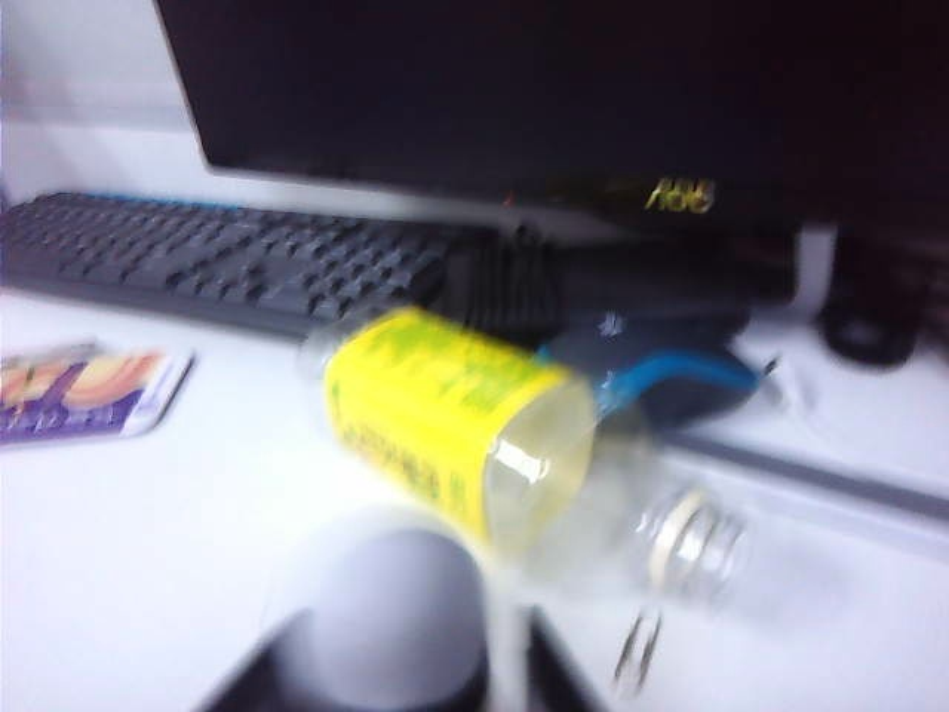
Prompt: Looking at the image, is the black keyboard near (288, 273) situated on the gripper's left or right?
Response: Left, that's it.

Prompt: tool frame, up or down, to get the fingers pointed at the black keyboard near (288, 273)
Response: Move the gripper down.

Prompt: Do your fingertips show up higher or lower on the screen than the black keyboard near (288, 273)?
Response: The fingertips are lower in the image.

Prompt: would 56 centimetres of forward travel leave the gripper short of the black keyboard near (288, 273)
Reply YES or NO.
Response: NO.

